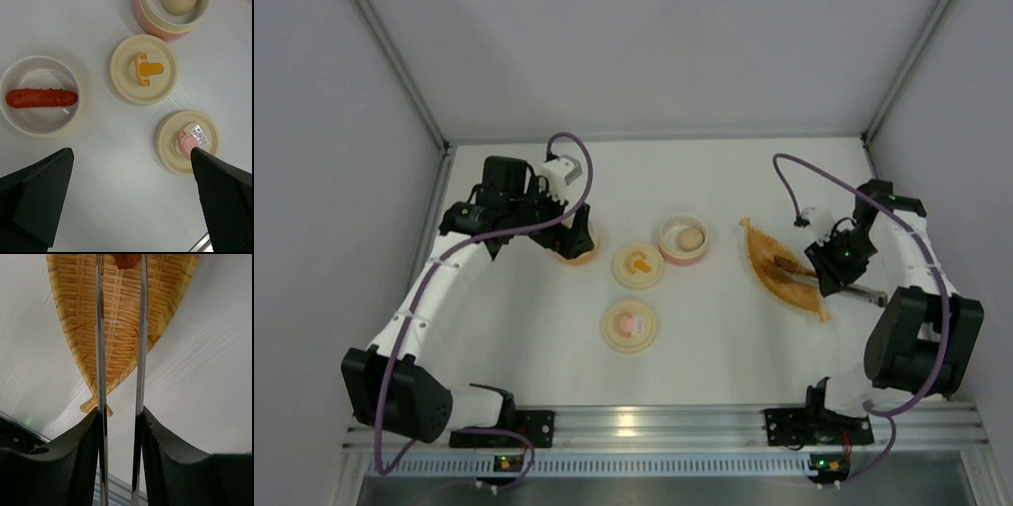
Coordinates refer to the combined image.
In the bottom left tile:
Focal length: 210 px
Input: hey which is further back, the spot at (215,476) or the spot at (121,359)
Output: spot at (121,359)
Input: How distant is the orange woven boat tray at (120,312) from the spot at (215,476) (cm)? Digits only.
Output: 16.8
Input: what depth is the orange woven boat tray at (120,312) at
[cm] Digits only.
Output: 18.1
Input: camera to the spot at (38,416) longer than camera to the spot at (168,453)? Return a boolean.
Output: true
